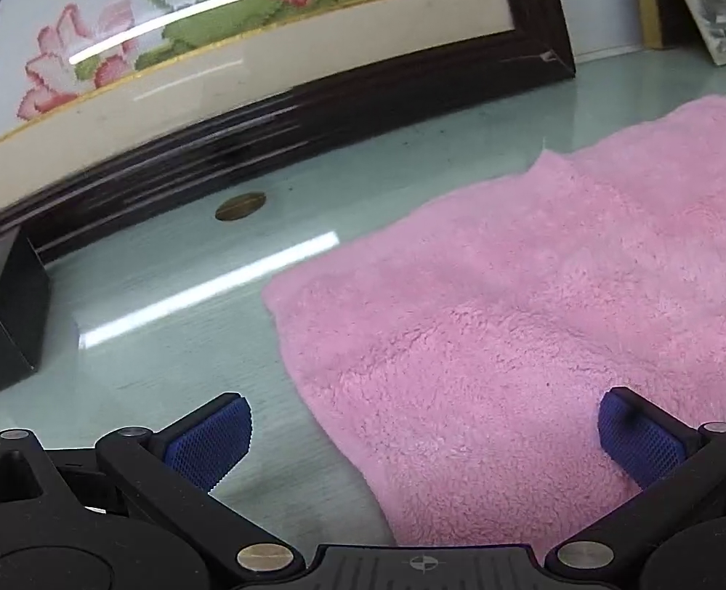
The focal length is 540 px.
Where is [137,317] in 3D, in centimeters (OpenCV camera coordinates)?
(-11.8, 1.2, 26.6)

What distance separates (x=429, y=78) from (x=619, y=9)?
262 millimetres

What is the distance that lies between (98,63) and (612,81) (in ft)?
1.271

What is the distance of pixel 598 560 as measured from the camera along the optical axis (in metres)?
0.058

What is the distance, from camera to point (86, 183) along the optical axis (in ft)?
1.083

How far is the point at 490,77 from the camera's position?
36.9 centimetres

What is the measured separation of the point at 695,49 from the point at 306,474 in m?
0.509

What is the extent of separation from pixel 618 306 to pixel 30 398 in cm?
26.9

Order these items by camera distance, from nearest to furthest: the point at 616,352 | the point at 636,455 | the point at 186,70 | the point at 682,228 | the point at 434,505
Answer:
1. the point at 636,455
2. the point at 434,505
3. the point at 616,352
4. the point at 682,228
5. the point at 186,70

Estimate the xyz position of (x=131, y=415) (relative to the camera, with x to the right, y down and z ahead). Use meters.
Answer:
(-0.099, 0.051, 0.211)

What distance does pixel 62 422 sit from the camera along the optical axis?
0.215 meters

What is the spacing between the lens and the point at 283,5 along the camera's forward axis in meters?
0.327

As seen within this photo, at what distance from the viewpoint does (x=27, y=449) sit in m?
0.084

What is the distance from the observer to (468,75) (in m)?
0.363

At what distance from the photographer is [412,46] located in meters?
0.355

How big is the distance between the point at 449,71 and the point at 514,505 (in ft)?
1.025

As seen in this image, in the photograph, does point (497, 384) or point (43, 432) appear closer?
point (497, 384)

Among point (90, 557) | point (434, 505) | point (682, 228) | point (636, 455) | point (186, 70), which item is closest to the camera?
point (90, 557)

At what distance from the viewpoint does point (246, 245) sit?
0.296 metres

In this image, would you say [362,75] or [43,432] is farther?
[362,75]

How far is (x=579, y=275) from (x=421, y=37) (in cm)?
24.3

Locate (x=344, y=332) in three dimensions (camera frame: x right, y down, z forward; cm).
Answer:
(-0.7, 1.4, 20.1)

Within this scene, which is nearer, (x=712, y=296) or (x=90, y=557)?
(x=90, y=557)
